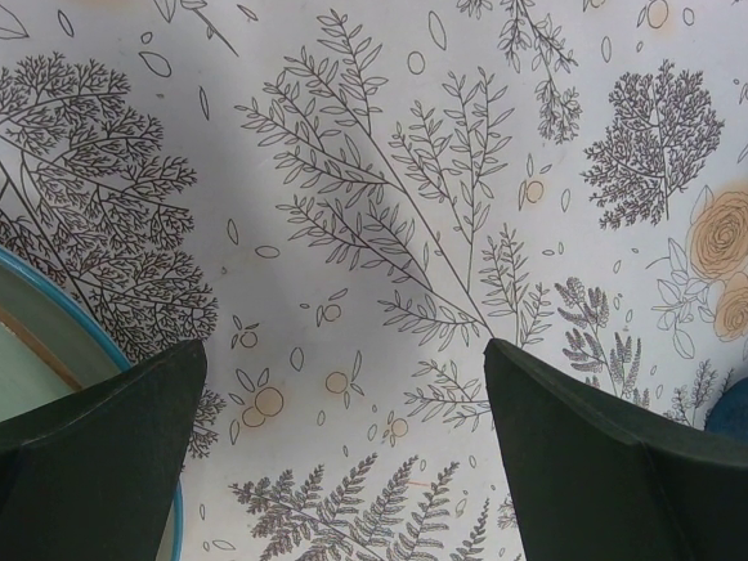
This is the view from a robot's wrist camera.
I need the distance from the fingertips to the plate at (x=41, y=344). From the fingertips, the distance to the plate comes to 86 millimeters.
